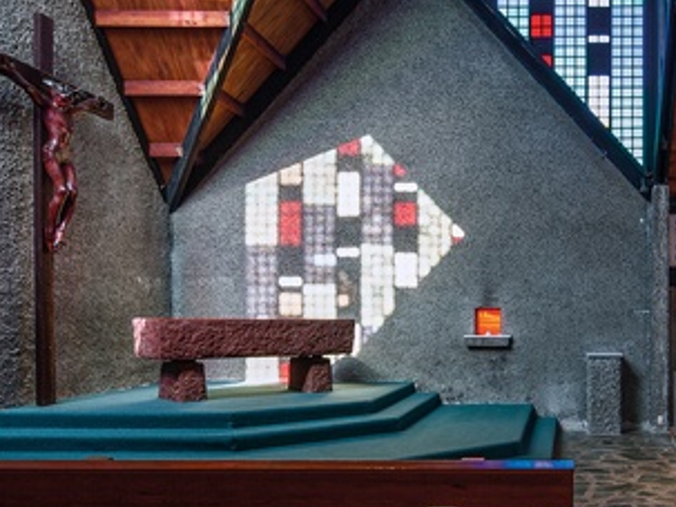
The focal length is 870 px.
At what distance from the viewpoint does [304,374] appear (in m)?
8.78

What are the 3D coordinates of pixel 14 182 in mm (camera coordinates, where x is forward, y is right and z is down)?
(7493, -2580, -601)

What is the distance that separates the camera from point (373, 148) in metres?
9.97

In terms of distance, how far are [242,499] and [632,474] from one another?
16.9 feet

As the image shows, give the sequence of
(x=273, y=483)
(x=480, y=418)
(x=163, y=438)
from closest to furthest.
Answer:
(x=273, y=483)
(x=163, y=438)
(x=480, y=418)

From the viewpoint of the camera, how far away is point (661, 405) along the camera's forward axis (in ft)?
30.5

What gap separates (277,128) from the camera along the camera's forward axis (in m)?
10.1

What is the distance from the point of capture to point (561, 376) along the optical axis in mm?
9694

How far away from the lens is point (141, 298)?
9.70 meters

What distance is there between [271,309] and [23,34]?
13.3 feet

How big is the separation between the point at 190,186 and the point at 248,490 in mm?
7477

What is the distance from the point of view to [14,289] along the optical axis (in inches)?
297

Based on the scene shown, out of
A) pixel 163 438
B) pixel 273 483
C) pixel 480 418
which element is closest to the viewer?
pixel 273 483

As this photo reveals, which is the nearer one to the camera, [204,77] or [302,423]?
[302,423]

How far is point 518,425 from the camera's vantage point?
8197mm

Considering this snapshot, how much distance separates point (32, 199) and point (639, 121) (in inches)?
249

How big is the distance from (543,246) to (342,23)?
3.45 meters

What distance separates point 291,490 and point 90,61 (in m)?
6.41

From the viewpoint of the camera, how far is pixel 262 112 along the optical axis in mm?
10149

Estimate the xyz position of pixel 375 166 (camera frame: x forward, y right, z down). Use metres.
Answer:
(9.97, 0.44, -1.00)

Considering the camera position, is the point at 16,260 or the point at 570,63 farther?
the point at 570,63

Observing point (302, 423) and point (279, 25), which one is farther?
point (279, 25)

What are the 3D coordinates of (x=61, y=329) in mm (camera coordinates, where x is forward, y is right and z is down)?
(8310, -2418, 649)
